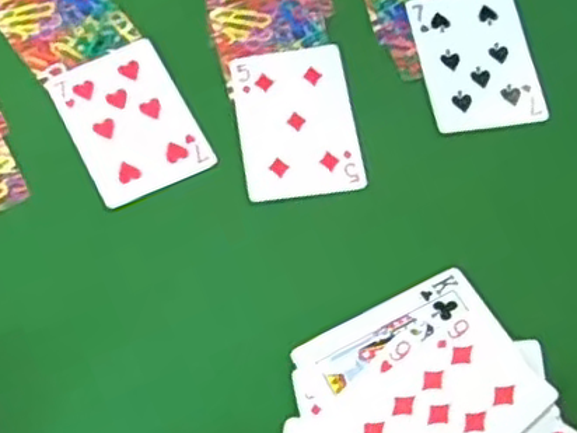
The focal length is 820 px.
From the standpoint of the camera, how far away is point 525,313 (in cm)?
49.1

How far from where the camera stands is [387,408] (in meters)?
0.335

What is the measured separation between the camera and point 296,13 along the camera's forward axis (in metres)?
0.453

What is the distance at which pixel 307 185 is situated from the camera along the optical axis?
15.77 inches

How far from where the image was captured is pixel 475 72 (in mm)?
431

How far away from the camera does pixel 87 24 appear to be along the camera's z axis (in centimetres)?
45.9

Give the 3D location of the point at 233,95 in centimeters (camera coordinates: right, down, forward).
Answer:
(-2.7, -6.0, 43.1)

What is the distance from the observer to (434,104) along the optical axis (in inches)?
16.64

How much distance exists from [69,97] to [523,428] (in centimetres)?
27.7

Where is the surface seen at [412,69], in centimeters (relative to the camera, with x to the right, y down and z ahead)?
(6.6, -7.5, 43.2)

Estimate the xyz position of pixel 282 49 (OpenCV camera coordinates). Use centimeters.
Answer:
(-0.2, -8.6, 44.5)

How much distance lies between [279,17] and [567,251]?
0.688 ft

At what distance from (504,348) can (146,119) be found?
8.33 inches

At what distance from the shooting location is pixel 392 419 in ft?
1.089

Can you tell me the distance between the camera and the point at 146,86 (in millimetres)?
436
